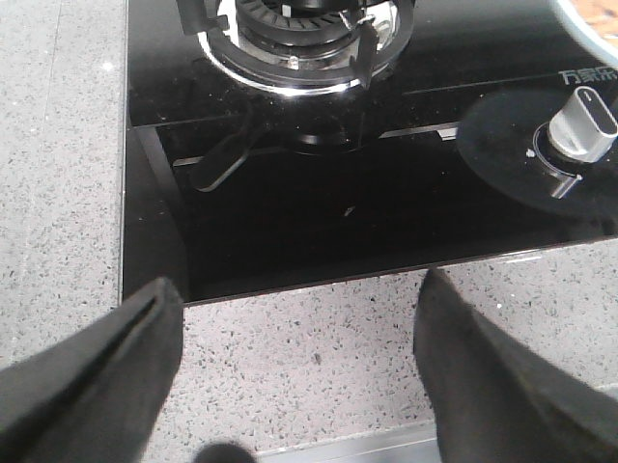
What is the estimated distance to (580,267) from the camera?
0.30m

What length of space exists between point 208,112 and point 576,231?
27.0cm

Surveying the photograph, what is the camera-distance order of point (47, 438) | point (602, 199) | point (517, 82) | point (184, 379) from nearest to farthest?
1. point (47, 438)
2. point (184, 379)
3. point (602, 199)
4. point (517, 82)

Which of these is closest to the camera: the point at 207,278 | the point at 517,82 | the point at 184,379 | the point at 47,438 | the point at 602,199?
the point at 47,438

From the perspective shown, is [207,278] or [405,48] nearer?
[207,278]

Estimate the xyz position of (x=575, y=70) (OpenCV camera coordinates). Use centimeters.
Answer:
(21.5, -11.2, 38.5)

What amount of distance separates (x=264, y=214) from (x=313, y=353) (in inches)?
3.77

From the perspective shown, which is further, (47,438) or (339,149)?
(339,149)

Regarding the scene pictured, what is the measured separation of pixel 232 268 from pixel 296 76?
158 mm

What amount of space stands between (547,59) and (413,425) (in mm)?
310

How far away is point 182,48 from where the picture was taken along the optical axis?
397 millimetres

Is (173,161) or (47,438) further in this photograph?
(173,161)

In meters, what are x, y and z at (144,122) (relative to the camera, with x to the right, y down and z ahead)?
(-0.123, -0.065, 0.354)

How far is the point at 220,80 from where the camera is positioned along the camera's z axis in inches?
14.87

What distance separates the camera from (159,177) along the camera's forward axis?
328 mm

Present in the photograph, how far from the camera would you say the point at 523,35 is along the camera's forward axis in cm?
40.8

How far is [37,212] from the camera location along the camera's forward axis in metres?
0.32

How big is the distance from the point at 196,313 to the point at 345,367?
9.1cm

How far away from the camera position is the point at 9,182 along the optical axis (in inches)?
12.88

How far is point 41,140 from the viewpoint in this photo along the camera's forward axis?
347mm

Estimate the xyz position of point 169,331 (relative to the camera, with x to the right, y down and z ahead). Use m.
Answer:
(-0.030, 0.026, 0.102)

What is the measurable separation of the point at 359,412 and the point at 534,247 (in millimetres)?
151

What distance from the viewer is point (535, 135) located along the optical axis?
0.35 meters
